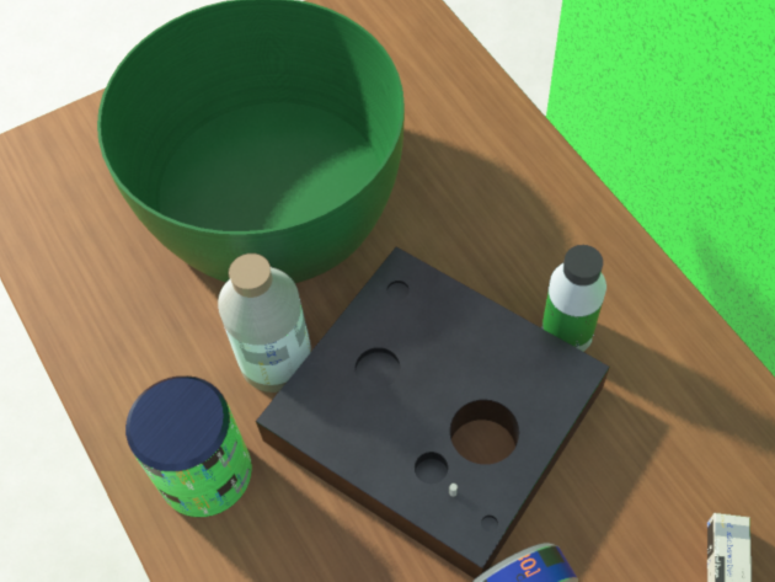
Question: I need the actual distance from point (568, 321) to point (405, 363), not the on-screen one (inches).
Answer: Around 5.4 inches

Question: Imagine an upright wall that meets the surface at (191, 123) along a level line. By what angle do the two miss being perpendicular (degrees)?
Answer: Around 69°

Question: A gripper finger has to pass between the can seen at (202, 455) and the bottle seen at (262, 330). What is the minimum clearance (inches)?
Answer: Around 1.8 inches

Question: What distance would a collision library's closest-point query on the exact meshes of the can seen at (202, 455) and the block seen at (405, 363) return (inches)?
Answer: Around 0.6 inches

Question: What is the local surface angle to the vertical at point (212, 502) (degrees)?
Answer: Around 0°

